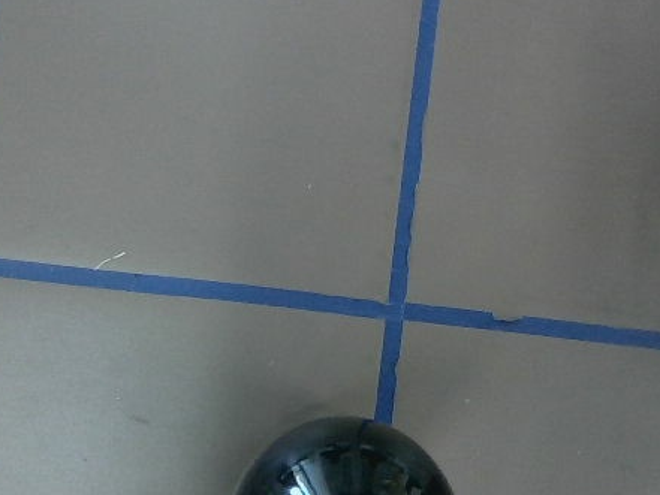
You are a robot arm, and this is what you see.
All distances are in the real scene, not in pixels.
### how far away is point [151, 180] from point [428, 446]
In the real scene, point [428, 446] and point [151, 180] are separated by 0.211 m, point to point.

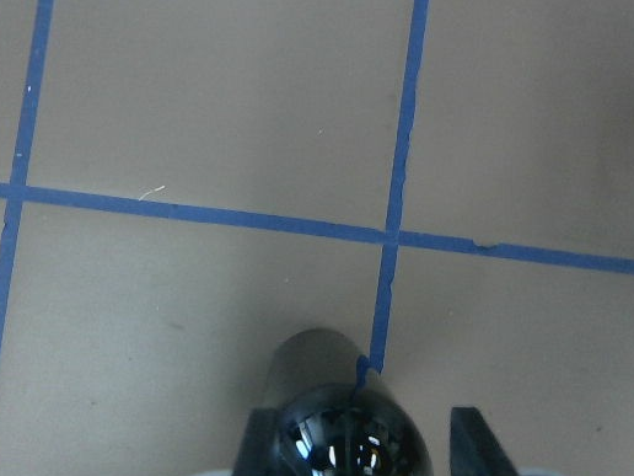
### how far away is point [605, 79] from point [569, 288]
In the real scene, point [569, 288] and point [605, 79] are separated by 0.144 m, point to point.

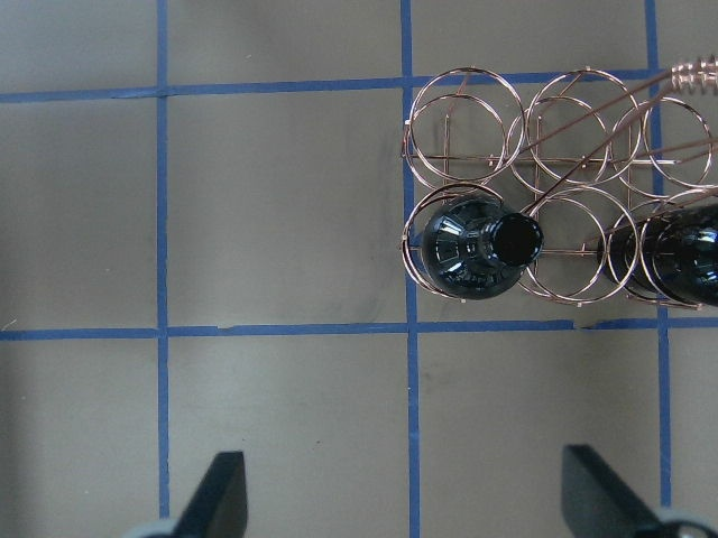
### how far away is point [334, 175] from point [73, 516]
In the real scene, point [73, 516] and point [334, 175] are separated by 0.427 m, point to point.

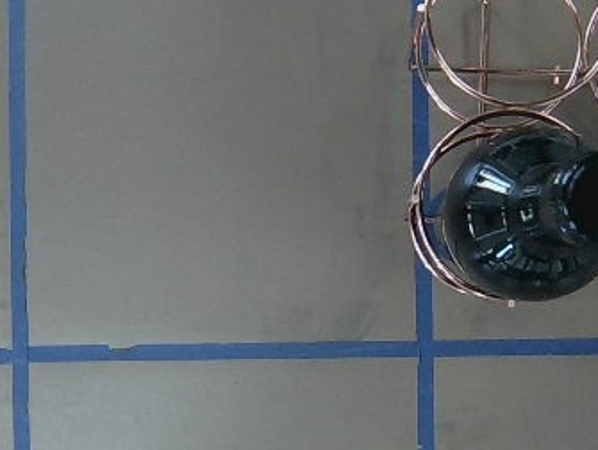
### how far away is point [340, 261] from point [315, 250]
In the real scene, point [315, 250] and point [340, 261] are separated by 0.016 m, point to point.

